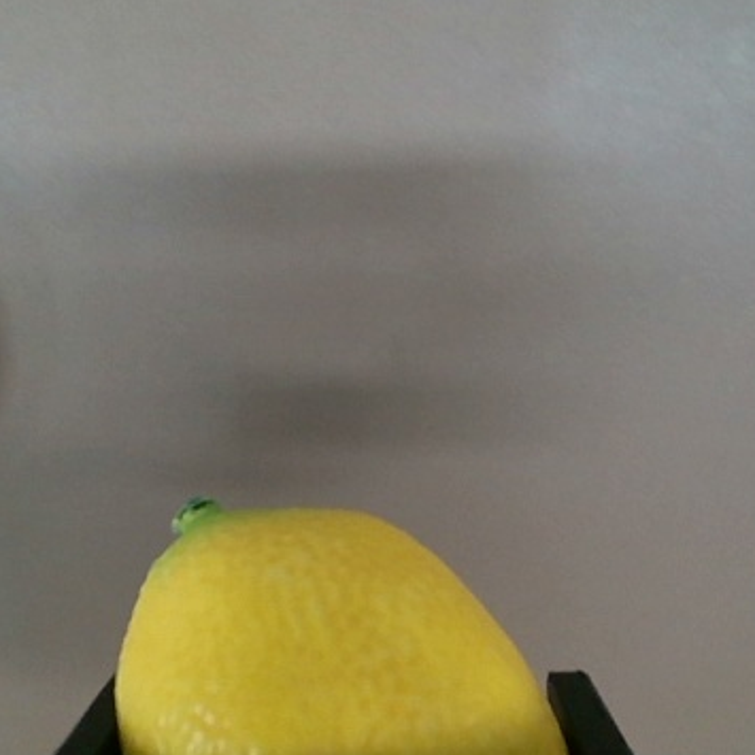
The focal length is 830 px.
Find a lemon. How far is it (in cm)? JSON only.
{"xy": [341, 734], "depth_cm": 11.0}
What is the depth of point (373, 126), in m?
0.357
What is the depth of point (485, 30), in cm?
34.0
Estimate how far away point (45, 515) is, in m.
0.436
